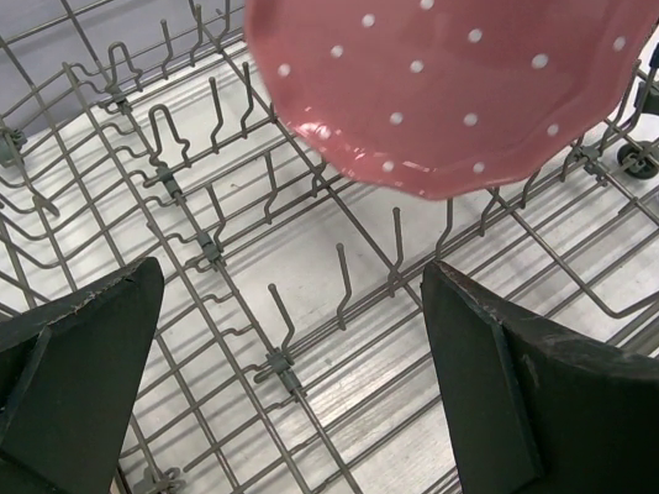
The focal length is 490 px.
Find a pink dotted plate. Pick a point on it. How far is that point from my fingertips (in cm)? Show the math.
Where the fingertips would meet: pixel (289, 270), depth: about 14.9 cm
Pink dotted plate: pixel (437, 50), depth: about 25.1 cm
Ahead = object depth - fingertip depth = 25.1 - 14.9 = 10.2 cm
Right of the fingertips: about 7.3 cm
Down from the fingertips: about -10.3 cm
Straight-line distance = sqrt(ahead^2 + right^2 + down^2) = sqrt(10.2^2 + 7.3^2 + (-10.3)^2) = 16.2 cm
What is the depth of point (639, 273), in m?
0.39
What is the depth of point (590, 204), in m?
0.41
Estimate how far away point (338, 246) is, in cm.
40.0
